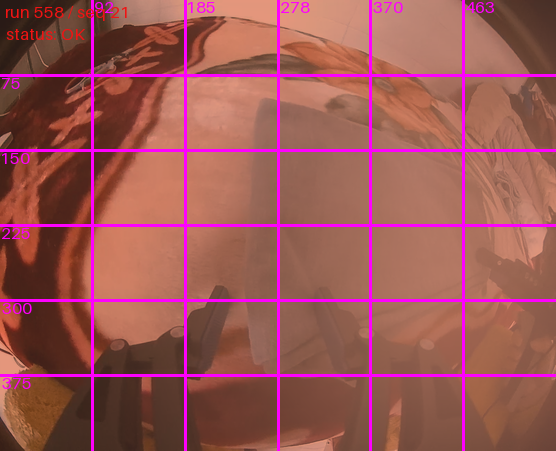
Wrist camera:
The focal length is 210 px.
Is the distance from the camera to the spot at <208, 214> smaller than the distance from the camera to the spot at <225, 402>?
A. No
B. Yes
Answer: A.
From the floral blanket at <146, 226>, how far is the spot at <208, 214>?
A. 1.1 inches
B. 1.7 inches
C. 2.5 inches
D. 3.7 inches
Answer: B.
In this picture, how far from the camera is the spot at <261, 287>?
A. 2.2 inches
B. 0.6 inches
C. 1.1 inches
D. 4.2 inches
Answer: D.
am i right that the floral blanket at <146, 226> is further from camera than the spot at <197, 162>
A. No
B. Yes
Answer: A.
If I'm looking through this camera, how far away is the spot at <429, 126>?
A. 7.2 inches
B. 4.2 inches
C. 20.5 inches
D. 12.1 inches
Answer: D.
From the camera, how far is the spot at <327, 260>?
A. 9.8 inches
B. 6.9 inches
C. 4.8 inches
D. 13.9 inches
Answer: C.
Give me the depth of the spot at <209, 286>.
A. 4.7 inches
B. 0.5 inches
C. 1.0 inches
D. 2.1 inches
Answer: A.
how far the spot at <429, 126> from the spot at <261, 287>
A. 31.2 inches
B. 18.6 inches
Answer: B.
